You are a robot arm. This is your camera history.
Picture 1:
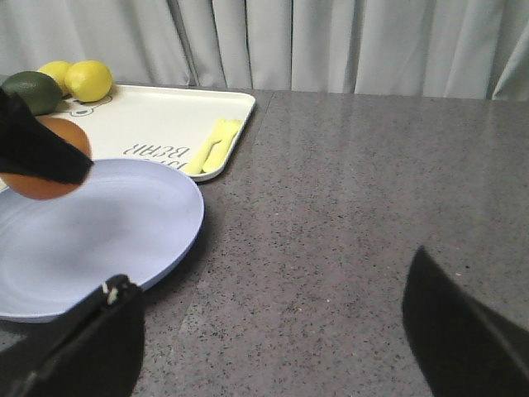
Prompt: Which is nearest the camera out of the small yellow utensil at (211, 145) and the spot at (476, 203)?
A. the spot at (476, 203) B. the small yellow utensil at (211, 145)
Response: A

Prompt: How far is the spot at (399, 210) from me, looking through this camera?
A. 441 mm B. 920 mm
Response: A

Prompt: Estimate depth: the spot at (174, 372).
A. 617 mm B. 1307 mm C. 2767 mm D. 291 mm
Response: D

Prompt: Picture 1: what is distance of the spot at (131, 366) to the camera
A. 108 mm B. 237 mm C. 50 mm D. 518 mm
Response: A

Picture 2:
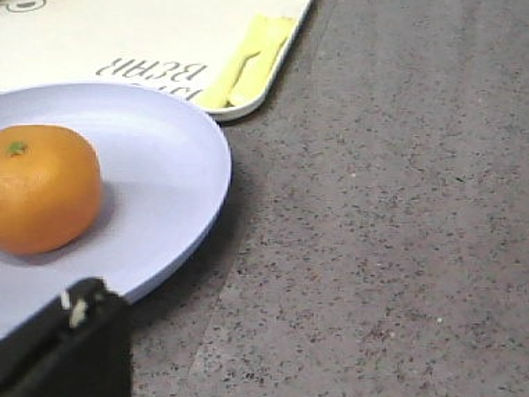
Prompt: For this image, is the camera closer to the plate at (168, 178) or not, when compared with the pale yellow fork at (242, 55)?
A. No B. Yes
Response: B

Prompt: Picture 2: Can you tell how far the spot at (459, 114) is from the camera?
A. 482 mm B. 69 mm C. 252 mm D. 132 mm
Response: A

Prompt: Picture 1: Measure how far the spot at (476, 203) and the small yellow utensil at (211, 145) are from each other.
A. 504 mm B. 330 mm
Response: B

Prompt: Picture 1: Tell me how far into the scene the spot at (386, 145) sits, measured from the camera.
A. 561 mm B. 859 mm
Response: A

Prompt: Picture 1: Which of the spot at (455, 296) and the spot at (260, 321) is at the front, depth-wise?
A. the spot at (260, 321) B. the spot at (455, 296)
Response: B

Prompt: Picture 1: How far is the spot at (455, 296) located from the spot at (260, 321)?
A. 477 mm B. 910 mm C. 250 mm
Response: C

